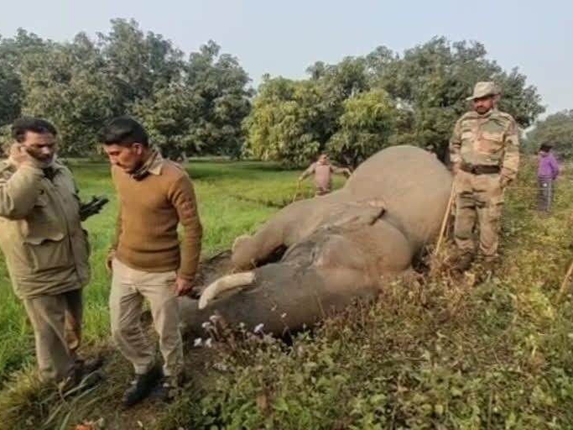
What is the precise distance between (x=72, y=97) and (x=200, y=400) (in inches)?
878

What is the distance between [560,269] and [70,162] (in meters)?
32.0

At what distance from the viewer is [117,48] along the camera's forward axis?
25479 mm

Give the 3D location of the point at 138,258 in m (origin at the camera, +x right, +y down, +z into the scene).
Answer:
(-0.83, 0.24, 3.08)

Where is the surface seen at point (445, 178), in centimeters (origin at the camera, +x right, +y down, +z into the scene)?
(182, -42, 636)

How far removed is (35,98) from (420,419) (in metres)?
24.4

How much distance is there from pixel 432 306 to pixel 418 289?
165 millimetres

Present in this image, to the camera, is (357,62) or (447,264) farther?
(357,62)

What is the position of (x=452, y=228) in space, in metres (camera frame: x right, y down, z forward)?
(1.97, 0.16, 6.57)

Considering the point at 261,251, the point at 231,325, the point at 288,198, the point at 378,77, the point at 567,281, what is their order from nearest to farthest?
the point at 231,325 → the point at 567,281 → the point at 261,251 → the point at 288,198 → the point at 378,77

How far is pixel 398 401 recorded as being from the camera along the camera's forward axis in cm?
271

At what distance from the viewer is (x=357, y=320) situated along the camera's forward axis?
3.83 metres

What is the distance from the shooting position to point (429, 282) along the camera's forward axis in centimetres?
449

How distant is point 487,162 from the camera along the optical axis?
5602mm

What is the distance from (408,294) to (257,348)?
1.31m

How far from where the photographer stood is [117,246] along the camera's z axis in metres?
3.29

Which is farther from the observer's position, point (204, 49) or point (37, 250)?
point (204, 49)

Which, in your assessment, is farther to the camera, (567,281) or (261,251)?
(261,251)

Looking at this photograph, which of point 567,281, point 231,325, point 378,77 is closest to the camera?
point 231,325

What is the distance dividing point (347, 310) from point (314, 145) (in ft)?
60.3

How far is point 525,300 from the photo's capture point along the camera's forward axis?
3884mm

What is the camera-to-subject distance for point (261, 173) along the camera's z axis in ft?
98.1

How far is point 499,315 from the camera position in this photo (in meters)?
3.95
